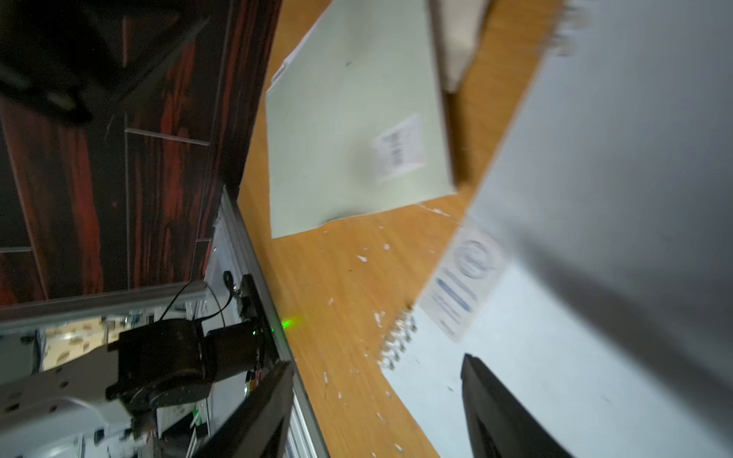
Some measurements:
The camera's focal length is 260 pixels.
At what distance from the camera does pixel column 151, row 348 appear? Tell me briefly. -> About 28.3 centimetres from the camera.
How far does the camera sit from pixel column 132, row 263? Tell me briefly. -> Depth: 53.8 centimetres.
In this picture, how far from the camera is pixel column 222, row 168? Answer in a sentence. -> The depth is 51.3 centimetres.
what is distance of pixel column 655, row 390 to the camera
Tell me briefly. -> 9.5 centimetres from the camera.
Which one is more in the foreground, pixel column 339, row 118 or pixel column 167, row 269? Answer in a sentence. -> Pixel column 339, row 118 is in front.
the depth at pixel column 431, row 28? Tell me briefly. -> Roughly 16.1 centimetres from the viewpoint.
